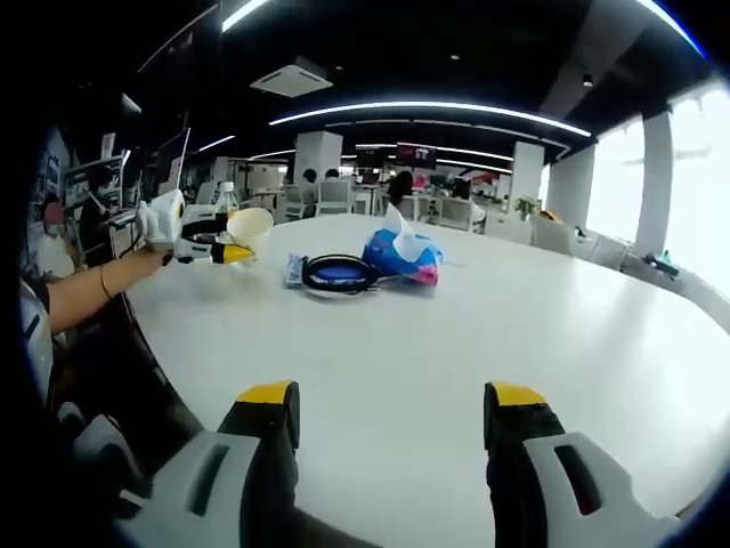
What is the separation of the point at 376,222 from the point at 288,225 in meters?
0.411

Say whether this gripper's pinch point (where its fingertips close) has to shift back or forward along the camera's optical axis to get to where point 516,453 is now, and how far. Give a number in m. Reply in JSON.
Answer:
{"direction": "back", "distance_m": 0.073}

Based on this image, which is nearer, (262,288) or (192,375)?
(192,375)

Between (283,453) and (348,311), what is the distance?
27.3cm

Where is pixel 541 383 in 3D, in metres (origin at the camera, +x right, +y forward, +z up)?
(0.177, 0.213, -0.119)

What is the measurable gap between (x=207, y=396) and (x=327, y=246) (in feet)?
1.710

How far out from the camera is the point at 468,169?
487.1 cm

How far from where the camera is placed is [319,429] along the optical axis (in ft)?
0.517

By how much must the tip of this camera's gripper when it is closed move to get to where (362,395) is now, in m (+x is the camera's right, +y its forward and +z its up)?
(-0.032, 0.070, -0.050)

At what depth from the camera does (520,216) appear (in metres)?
2.881

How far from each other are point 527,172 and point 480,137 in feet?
4.336

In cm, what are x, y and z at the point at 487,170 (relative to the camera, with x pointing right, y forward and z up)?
(233.3, 477.2, 244.9)

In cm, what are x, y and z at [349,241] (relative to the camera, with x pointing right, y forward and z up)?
(-10.7, 71.3, 11.0)

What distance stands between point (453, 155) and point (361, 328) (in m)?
5.550

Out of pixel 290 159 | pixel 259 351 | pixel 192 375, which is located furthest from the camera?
pixel 290 159

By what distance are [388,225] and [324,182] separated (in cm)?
295.9

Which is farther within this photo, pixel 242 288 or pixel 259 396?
pixel 242 288

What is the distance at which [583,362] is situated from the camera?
0.238 m

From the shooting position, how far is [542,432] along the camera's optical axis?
59mm

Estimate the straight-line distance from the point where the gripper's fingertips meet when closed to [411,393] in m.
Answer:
0.094

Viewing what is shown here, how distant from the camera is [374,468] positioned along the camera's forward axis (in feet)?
0.429

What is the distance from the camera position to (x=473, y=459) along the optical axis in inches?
5.39

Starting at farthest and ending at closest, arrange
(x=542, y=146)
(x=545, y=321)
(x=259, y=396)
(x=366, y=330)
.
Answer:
(x=542, y=146) > (x=545, y=321) > (x=366, y=330) > (x=259, y=396)

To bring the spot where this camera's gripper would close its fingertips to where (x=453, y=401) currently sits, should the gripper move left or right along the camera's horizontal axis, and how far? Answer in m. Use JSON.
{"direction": "right", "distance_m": 0.052}

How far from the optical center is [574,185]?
3.341 metres

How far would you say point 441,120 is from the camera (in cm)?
406.9

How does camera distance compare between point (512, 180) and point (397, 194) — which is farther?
point (512, 180)
